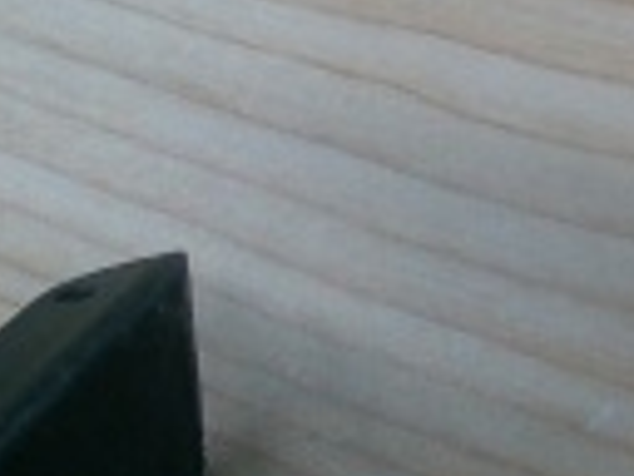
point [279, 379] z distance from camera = 13.2 centimetres
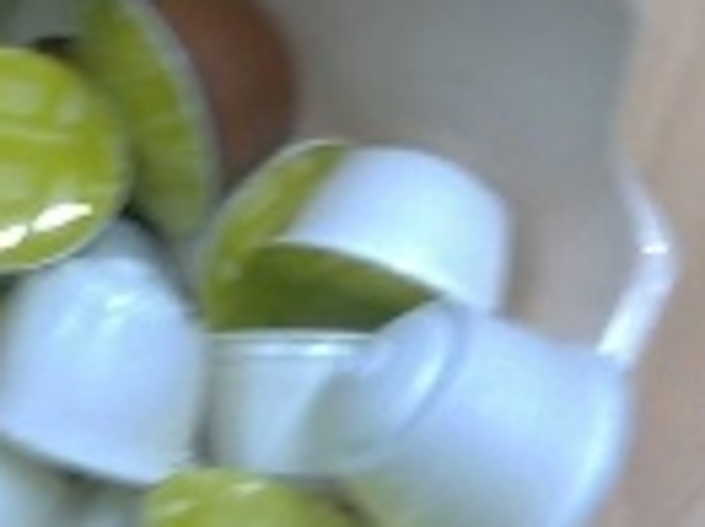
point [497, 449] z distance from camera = 20.5 centimetres
